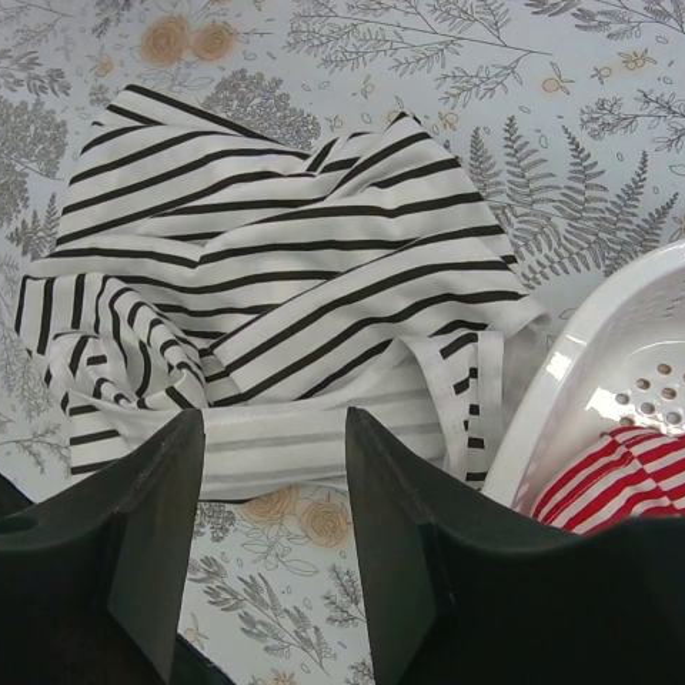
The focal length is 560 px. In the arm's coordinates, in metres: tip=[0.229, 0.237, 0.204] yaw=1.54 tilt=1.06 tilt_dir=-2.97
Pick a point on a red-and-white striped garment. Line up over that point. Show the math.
Red-and-white striped garment: at (641, 471)
Where the gripper would land: (386, 427)
Error right in the image ≈ 0.120 m
Error up in the image ≈ -0.020 m
Image right, in the arm's axes = (cos(yaw), sin(yaw)) = (cos(1.54), sin(1.54)) = (0.031, 1.000)
Image up, in the arm's axes = (-sin(yaw), cos(yaw)) = (-1.000, 0.031)
Move = error right × image right + error up × image up = 0.120 × (0.031, 1.000) + (-0.020) × (-1.000, 0.031) = (0.024, 0.119) m
Goal = tip + move = (0.229, 0.237) + (0.024, 0.119) = (0.253, 0.356) m
Distance to move = √(0.024² + 0.119²) = 0.121 m
Lined up already (within 0.02 m)? 0.121 ≥ 0.02, so no
